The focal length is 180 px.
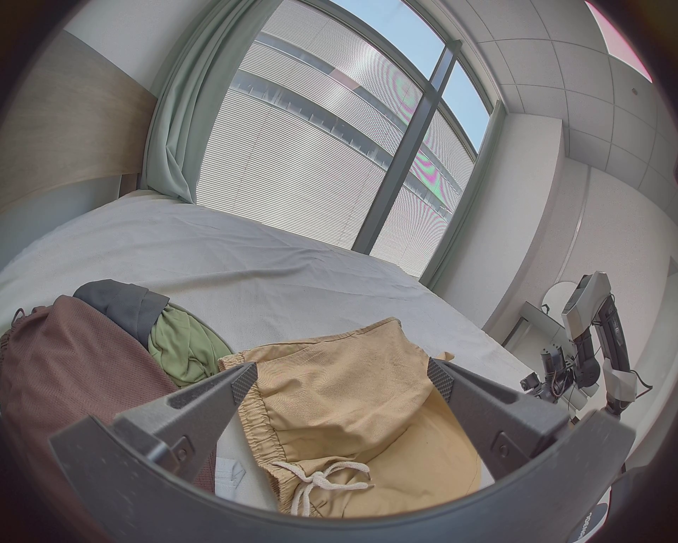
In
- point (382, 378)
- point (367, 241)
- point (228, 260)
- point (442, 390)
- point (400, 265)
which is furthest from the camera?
point (400, 265)

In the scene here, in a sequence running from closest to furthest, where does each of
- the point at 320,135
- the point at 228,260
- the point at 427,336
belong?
the point at 228,260, the point at 427,336, the point at 320,135

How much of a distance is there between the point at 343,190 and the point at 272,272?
3.325ft

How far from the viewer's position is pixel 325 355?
0.952 feet

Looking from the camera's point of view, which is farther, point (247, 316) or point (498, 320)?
point (498, 320)

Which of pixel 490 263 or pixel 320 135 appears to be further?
pixel 490 263

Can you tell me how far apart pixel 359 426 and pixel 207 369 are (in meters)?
0.189

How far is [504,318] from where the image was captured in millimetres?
1823

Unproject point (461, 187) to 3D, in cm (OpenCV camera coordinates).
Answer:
(142.0, -97.6, 175.3)

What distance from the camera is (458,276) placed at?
6.176 feet

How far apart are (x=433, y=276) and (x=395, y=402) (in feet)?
7.023

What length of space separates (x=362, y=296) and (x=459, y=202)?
1896 millimetres

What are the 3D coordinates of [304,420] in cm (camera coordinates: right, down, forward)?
(-3.5, 15.2, 15.4)

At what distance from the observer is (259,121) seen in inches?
31.25

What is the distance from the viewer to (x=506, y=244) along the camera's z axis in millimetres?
1462

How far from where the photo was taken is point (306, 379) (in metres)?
0.210

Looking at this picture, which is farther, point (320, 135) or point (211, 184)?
point (320, 135)

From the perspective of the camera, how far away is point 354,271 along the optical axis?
88.6 centimetres

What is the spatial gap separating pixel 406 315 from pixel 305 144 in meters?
1.120

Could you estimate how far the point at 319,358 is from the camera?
28.0 centimetres

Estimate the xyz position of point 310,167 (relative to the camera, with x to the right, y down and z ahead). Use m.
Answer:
(-0.185, -0.681, 1.082)

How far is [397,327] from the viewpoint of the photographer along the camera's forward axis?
17.90 inches

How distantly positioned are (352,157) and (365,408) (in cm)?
139.9
